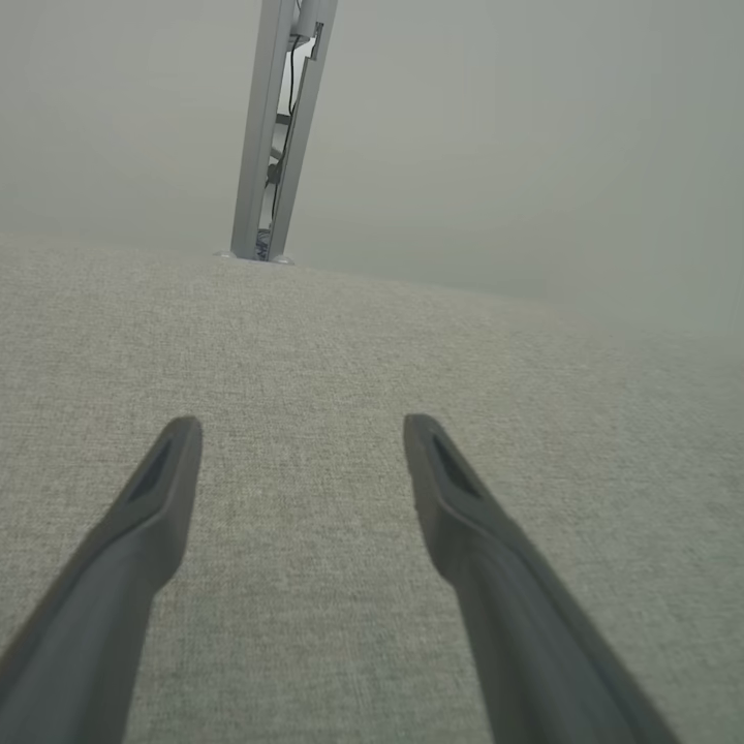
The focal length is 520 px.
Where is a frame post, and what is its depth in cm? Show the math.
Position in the image: (270, 133)
Edges: (246, 123), (309, 132)
Span in pixels = sqrt((309 - 246)**2 + (132 - 123)**2) = 64 px
Actual span ~ 7.3 cm
Depth = focal length * actual span / span in pixels = 520 * 7.3 / 64 = 59.3 cm
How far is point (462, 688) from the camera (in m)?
0.139
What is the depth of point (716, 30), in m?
0.573
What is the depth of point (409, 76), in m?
0.570
